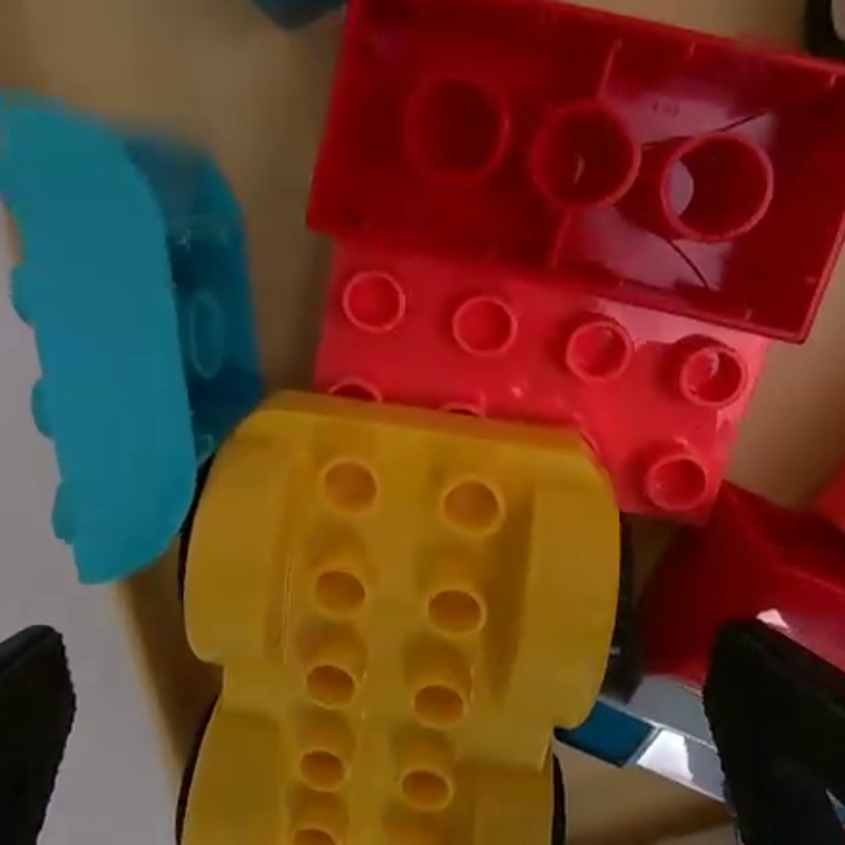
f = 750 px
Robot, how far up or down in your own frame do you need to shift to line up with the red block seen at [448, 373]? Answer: up 28 millimeters
